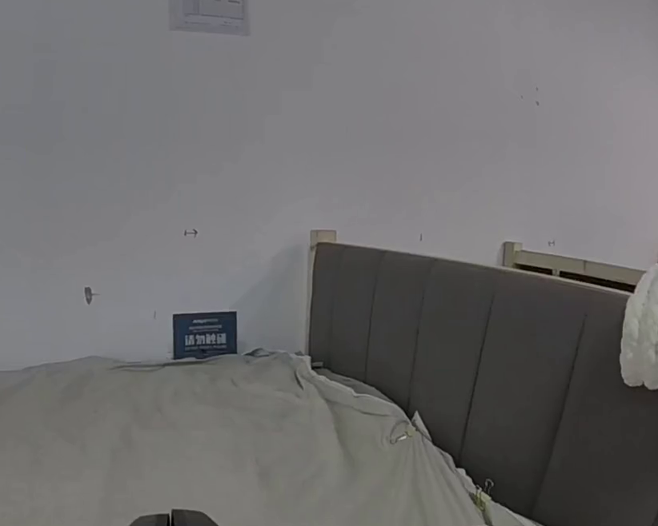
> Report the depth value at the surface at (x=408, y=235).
58.2 inches.
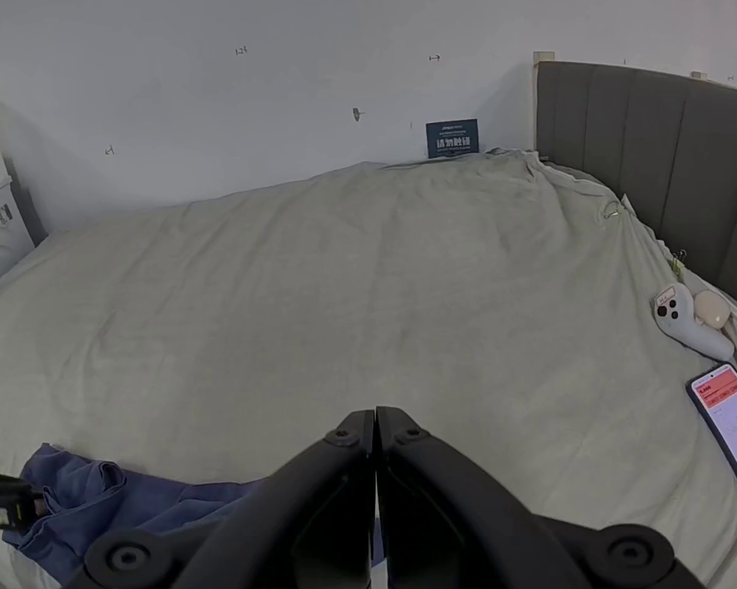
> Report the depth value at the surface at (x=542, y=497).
10.4 inches.
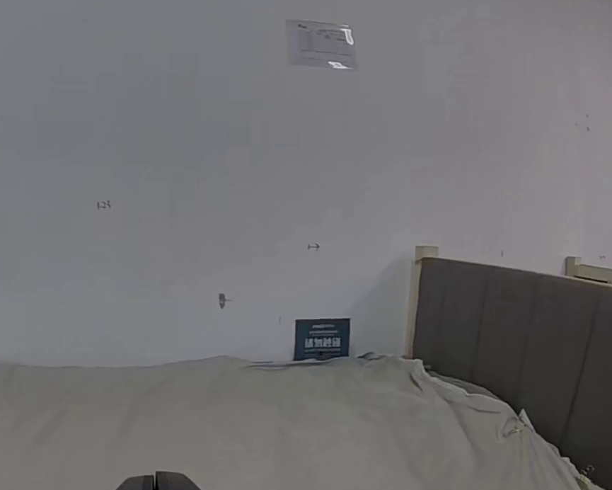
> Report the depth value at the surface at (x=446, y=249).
53.6 inches.
